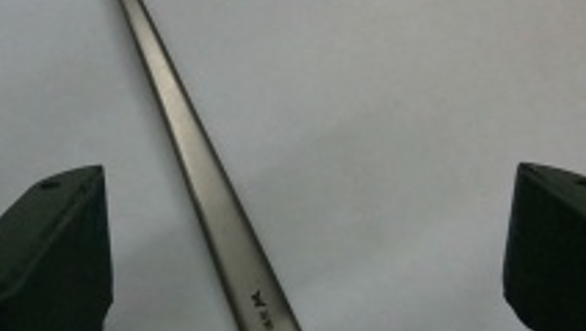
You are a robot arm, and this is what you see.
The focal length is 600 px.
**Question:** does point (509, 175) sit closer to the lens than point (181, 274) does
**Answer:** No.

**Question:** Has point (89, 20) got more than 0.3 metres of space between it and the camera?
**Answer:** No.

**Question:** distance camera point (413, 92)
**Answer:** 0.153 metres from the camera.

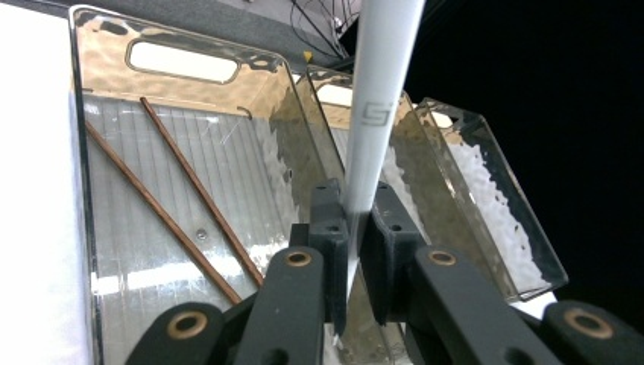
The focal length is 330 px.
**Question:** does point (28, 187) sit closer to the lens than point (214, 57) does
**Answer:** Yes.

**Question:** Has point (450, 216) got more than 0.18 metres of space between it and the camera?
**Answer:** Yes.

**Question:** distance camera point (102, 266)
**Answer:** 0.206 metres from the camera.

